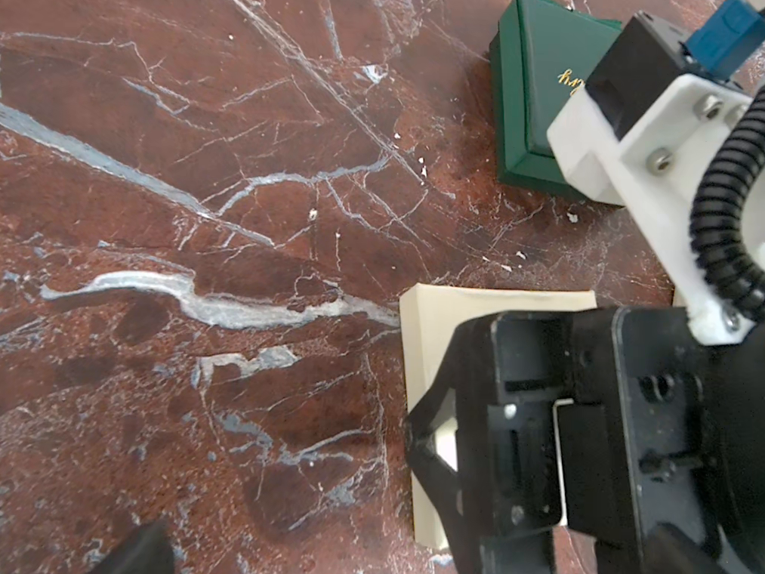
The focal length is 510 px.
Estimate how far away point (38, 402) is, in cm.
16.0
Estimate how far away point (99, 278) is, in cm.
17.6
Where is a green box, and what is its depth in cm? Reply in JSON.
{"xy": [548, 46], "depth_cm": 24.9}
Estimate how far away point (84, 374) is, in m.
0.167
